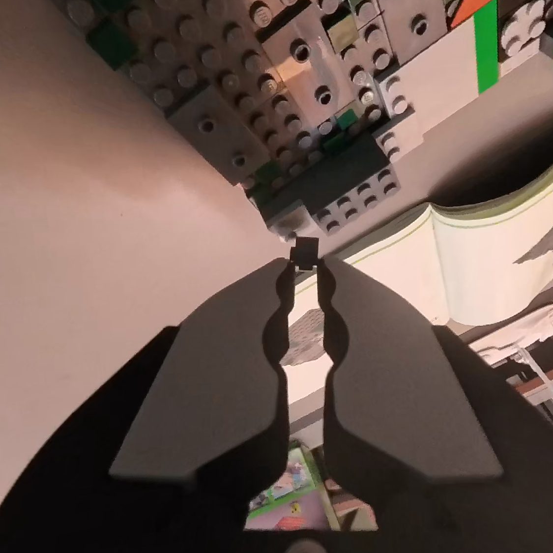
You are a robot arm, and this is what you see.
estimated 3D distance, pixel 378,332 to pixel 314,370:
9.2 inches
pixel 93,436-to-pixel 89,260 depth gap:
3.1 inches
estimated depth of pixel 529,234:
7.7 inches
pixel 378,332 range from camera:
3.6 inches
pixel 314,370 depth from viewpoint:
12.4 inches
